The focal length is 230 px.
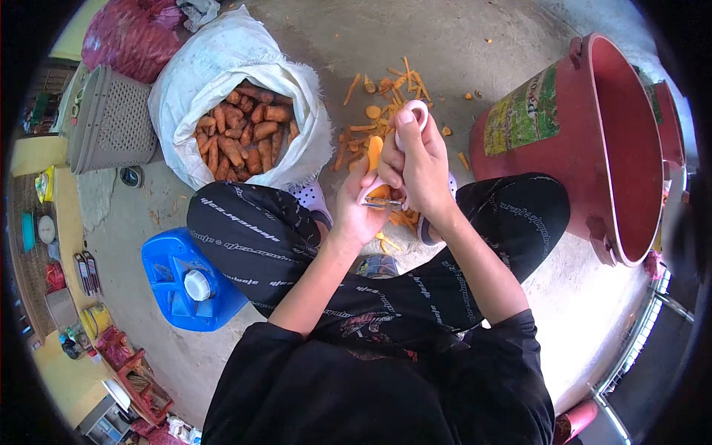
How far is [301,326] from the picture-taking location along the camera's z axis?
0.306 metres

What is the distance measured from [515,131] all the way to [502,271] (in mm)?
311

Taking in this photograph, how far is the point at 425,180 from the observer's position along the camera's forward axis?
218 millimetres

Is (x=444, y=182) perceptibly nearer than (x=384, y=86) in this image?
Yes

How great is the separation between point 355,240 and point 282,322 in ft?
0.541

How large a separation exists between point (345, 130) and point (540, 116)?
0.544 metres

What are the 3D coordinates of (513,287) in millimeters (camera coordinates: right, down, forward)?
(207, 86, 244)

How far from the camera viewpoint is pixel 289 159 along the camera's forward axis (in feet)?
1.793

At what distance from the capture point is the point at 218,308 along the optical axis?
17.48 inches

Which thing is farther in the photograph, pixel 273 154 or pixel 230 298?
pixel 273 154

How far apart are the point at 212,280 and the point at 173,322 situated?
9.52 inches

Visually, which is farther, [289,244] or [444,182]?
[289,244]

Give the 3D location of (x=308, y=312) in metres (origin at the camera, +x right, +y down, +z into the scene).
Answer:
(-0.071, 0.130, 0.309)

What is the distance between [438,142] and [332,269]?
21.3cm

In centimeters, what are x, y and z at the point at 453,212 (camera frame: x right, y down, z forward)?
(10.8, -1.2, 24.1)

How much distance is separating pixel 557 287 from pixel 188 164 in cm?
151.2

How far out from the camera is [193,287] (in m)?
0.399

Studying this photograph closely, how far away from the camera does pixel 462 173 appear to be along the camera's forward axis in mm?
664

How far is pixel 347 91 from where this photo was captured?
2.110 ft

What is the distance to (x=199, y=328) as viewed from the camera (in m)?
0.435

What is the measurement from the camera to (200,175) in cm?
53.9

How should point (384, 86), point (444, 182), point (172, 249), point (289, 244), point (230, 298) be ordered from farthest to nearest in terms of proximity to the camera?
point (384, 86)
point (230, 298)
point (172, 249)
point (289, 244)
point (444, 182)

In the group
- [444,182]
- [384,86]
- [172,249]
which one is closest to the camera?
[444,182]
